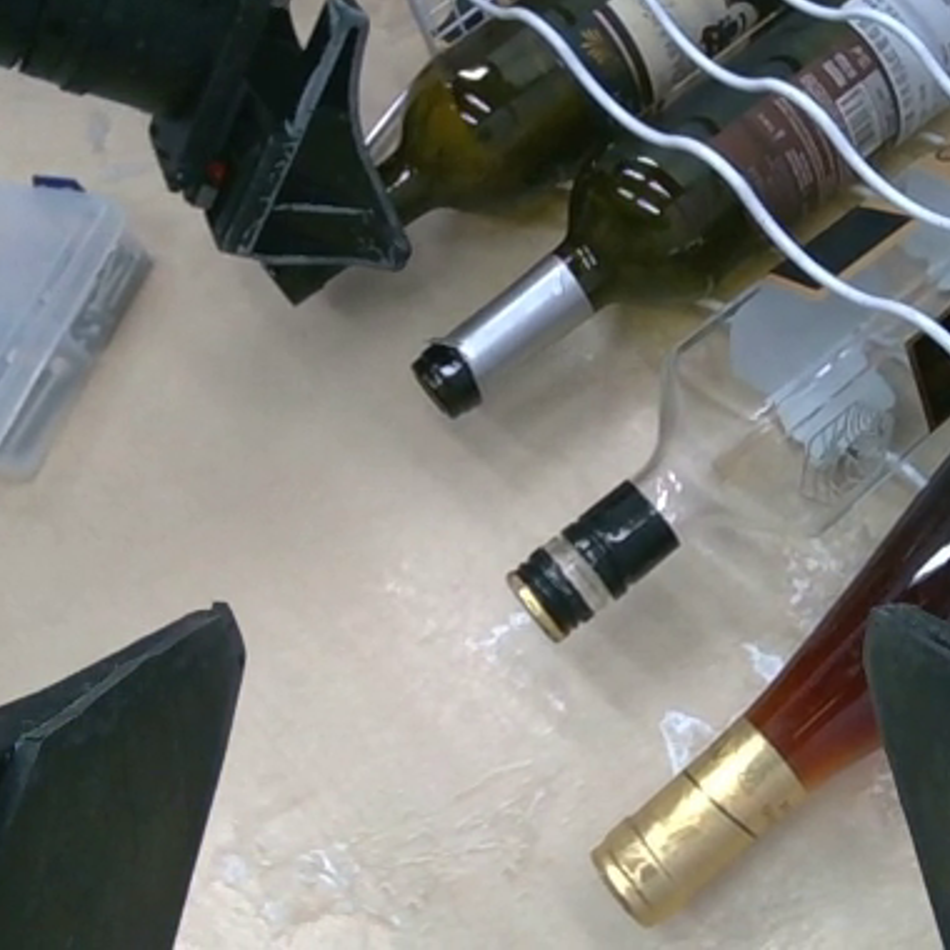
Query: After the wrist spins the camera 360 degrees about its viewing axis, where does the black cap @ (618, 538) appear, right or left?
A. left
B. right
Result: B
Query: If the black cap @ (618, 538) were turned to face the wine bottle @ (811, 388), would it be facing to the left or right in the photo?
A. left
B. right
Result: B
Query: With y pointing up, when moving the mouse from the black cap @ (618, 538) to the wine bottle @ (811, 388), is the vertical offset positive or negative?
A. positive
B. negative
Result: A
